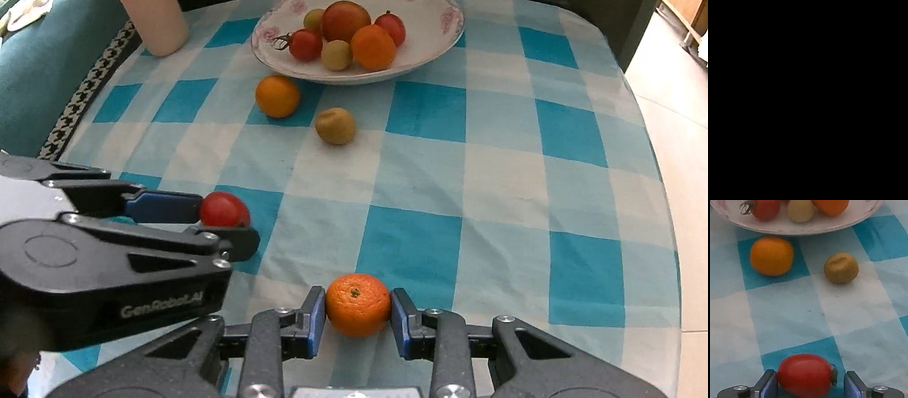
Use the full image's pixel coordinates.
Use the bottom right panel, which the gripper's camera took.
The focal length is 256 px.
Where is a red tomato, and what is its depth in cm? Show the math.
Pixel: (805, 376)
Edge pixels: (777, 370), (835, 382)
Span in the image = √((835 - 777)² + (382 - 370)²) = 59 px
Actual span ≈ 3.5 cm
Depth = focal length × actual span / span in the image = 256 × 3.5 / 59 = 15.2 cm
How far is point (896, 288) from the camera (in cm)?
20.7
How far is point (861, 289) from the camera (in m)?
0.206
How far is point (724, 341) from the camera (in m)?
0.180
